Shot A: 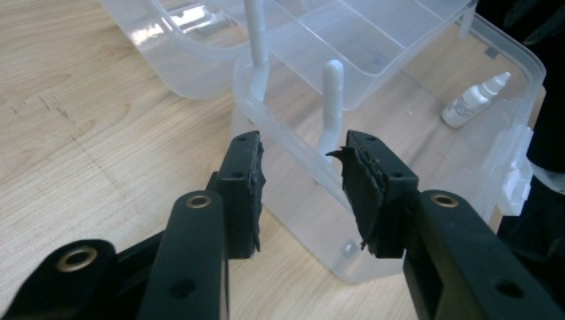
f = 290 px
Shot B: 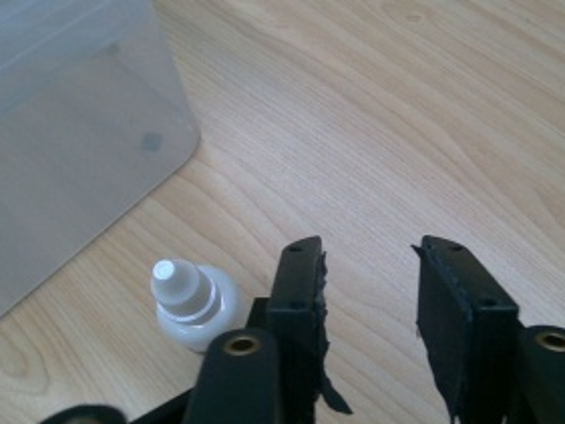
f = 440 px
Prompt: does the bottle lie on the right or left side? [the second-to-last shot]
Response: Right

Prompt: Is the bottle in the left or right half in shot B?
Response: Left

